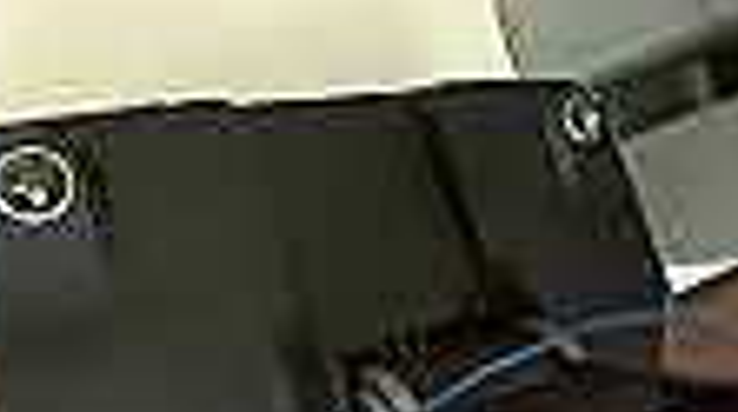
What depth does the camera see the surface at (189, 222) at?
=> About 46.2 cm.
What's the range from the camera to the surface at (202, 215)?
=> About 46.7 cm.
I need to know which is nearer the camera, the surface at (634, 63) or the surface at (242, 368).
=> The surface at (242, 368).
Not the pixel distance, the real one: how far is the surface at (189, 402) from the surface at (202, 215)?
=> About 14.0 cm.
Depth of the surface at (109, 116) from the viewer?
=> About 46.2 cm.
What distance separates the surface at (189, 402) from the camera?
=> About 42.6 cm.
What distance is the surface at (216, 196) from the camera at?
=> About 47.5 cm.
